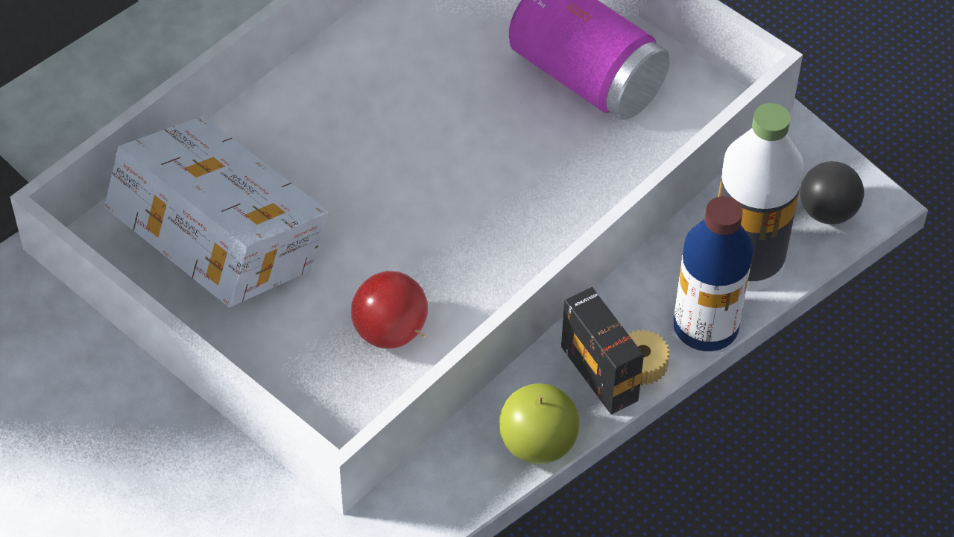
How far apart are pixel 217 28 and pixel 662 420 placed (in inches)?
41.92

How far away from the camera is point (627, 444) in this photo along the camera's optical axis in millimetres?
2971

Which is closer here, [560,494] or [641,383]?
[641,383]

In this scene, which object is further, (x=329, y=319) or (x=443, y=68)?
(x=443, y=68)

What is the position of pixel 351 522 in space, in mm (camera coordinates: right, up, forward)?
(-103, -208, 1835)

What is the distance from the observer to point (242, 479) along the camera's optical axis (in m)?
1.858

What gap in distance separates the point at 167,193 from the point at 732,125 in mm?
507

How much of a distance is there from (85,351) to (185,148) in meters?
0.197

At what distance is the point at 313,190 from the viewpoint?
2037 millimetres

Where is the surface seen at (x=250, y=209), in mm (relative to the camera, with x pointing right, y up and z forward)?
(-193, 50, 1915)

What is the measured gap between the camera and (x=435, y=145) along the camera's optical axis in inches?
81.53

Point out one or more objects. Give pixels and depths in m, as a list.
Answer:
- bottle (713, 277): 1.854 m

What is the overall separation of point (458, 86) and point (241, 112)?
0.206 meters

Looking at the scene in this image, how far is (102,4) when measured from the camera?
2.028 metres

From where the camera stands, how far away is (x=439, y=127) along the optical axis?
82.03 inches

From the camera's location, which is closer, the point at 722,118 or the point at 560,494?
the point at 722,118

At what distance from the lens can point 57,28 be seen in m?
2.004

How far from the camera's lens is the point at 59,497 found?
184.6 cm
